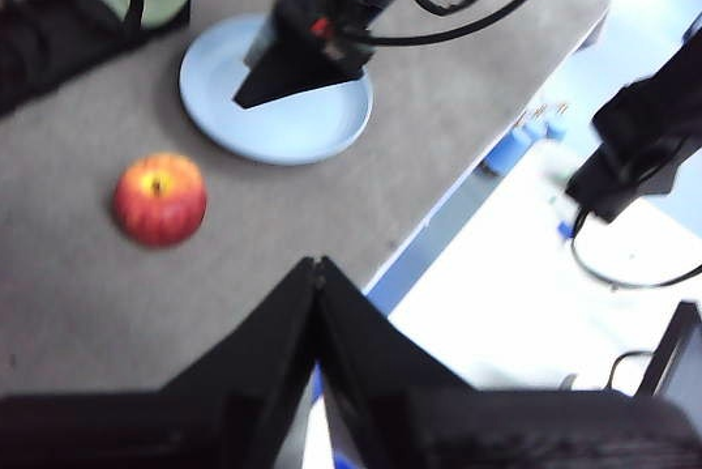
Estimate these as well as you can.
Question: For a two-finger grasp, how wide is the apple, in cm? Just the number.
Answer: 8

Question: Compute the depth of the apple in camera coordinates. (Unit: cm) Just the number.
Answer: 49

